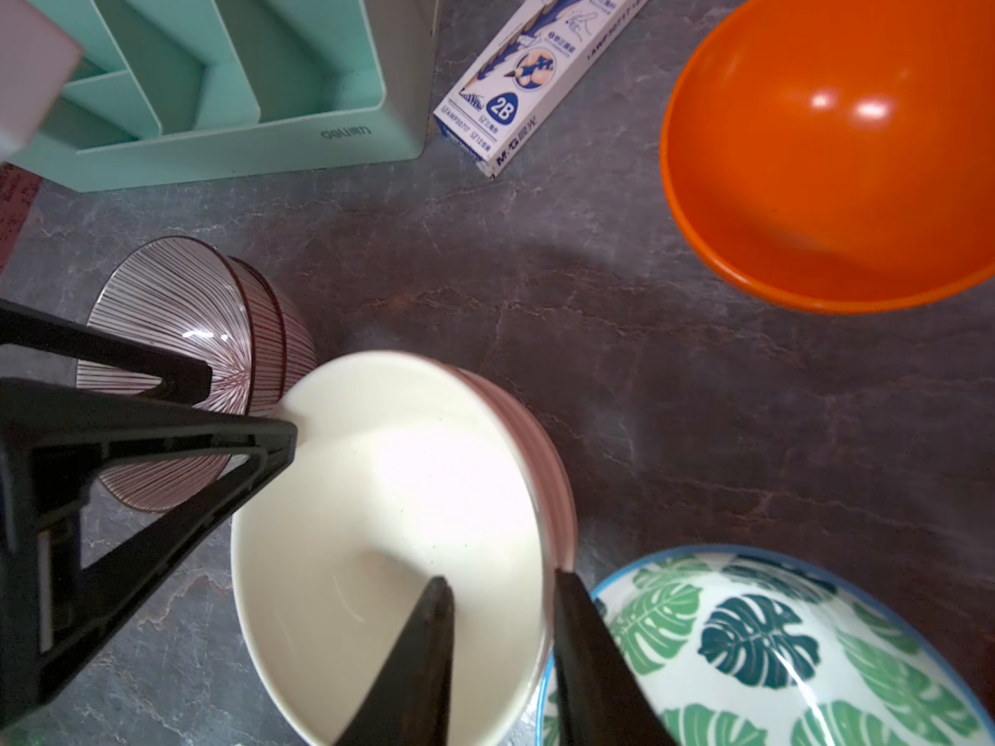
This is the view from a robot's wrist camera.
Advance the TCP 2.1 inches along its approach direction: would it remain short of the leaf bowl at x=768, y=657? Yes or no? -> no
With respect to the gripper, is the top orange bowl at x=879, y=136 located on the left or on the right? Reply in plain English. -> To reach the top orange bowl at x=879, y=136, the hand has to go right.
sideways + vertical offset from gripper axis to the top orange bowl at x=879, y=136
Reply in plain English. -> The in-plane displacement from the gripper axis to the top orange bowl at x=879, y=136 amounts to 5.6 inches to the right and 3.4 inches up.
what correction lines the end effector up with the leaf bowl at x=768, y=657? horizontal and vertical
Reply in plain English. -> In the wrist camera view, aligning the jaws with the leaf bowl at x=768, y=657 takes a move of 3.9 inches to the right and 2.9 inches down.
